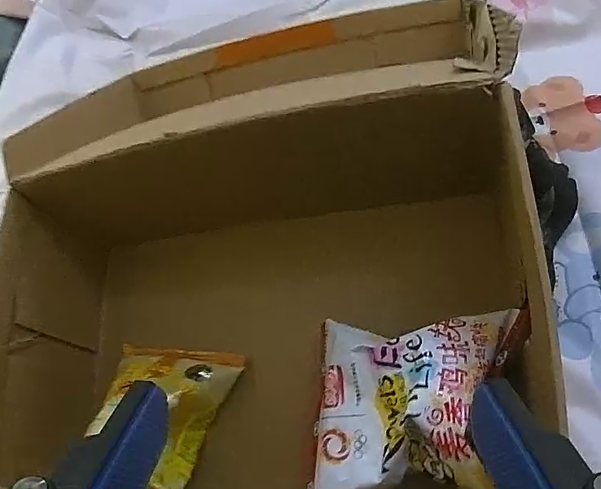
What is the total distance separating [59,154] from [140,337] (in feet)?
0.448

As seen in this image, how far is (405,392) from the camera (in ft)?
0.669

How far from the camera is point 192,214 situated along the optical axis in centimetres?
30.4

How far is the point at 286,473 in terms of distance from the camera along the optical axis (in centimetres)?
24.3

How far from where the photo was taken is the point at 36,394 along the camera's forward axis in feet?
0.856

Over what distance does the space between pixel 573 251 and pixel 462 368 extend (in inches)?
5.49

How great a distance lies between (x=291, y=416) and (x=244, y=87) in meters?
0.256

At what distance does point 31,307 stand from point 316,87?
207 mm

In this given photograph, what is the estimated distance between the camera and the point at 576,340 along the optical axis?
24.3 centimetres

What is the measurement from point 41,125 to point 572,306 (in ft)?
1.156

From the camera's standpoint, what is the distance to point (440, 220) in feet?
0.906

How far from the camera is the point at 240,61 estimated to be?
14.96 inches

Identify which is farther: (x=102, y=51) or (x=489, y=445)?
(x=102, y=51)

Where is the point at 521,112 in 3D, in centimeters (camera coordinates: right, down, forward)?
(15.1, -9.2, 31.4)

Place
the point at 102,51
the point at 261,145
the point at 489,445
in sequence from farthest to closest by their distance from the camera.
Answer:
the point at 102,51
the point at 261,145
the point at 489,445

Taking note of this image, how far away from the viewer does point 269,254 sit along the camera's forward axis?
1.000 ft

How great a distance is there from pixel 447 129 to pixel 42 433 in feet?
0.920

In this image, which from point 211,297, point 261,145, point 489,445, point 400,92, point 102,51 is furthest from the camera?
point 102,51

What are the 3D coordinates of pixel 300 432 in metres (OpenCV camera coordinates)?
(-0.001, 0.099, 0.253)

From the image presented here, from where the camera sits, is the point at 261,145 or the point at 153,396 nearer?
the point at 153,396

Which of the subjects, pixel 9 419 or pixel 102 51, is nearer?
pixel 9 419

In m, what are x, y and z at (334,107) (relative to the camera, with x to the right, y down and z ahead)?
(0.014, -0.058, 0.207)

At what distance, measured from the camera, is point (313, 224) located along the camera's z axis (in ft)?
0.992
